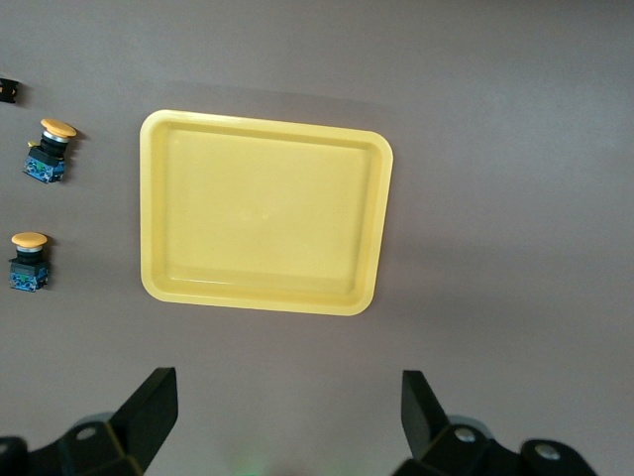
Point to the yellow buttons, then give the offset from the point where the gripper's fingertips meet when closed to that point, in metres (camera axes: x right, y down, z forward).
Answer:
(27, 260), offset (-0.396, -0.031, 0.364)

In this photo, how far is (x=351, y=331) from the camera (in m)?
0.60

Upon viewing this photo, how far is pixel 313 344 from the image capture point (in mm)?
603

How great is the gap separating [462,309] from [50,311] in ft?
2.07

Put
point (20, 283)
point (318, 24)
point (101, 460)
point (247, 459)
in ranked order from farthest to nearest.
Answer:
point (247, 459) → point (20, 283) → point (318, 24) → point (101, 460)

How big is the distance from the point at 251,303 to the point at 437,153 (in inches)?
13.51

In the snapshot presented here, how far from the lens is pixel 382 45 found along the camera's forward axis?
50.5 centimetres

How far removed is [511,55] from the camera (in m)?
0.51

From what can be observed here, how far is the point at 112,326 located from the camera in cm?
58.4

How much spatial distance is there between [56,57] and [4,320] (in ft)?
1.29

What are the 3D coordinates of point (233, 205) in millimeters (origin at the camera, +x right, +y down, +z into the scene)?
(-123, -48, 548)

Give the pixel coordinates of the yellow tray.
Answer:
(149, 218)

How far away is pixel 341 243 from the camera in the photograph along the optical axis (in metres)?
0.57

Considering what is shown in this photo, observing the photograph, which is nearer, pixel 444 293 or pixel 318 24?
pixel 318 24

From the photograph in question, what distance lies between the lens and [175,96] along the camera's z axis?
0.51 m

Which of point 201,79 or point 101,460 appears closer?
point 101,460

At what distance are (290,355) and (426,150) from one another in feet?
1.22

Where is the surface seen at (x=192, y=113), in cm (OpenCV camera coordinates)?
(-16.3, -16.2, 49.1)

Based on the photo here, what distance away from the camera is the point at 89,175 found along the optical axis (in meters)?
0.53
